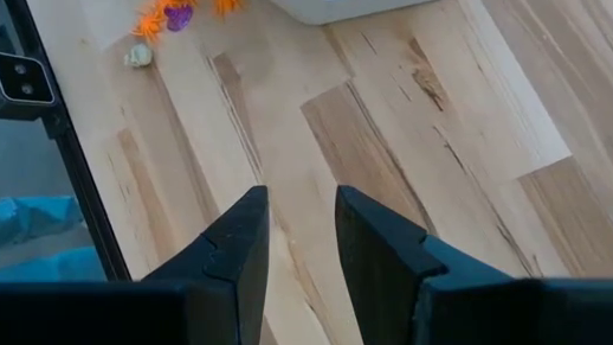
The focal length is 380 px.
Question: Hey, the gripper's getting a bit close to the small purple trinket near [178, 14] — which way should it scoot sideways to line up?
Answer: Left

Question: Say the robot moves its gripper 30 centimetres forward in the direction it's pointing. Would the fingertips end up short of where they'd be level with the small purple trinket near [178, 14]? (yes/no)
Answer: No

